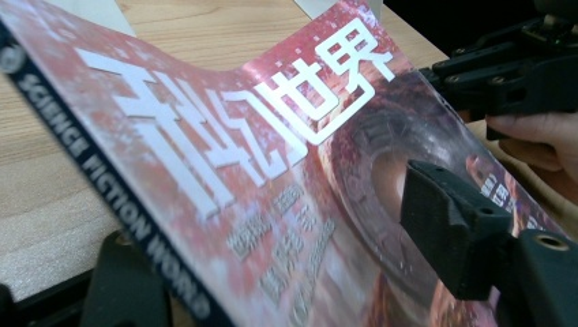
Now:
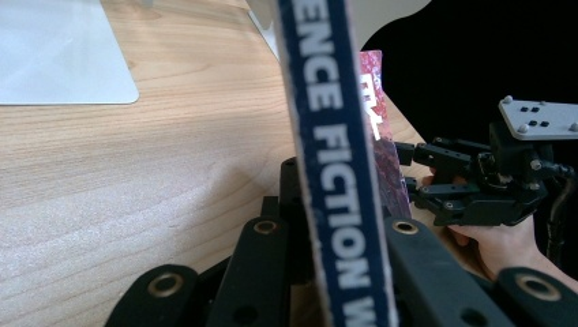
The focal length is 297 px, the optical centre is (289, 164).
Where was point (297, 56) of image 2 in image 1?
moved
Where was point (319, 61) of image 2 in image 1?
moved
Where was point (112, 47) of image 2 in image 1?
out of view
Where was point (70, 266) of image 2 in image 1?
[63, 239]
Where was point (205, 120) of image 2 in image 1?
[221, 63]
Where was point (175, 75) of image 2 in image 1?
[179, 18]
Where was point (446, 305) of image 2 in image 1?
on the gripper
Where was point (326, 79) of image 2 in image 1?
moved
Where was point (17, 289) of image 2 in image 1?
out of view
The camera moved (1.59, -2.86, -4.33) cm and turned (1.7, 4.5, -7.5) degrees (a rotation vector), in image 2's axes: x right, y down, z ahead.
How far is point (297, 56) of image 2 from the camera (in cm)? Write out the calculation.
Same point in image 1: it moved, so can't triangulate
Depth by eye ≈ 4.0 cm
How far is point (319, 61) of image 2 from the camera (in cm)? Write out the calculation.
Same point in image 1: it moved, so can't triangulate
Depth by eye ≈ 4.0 cm
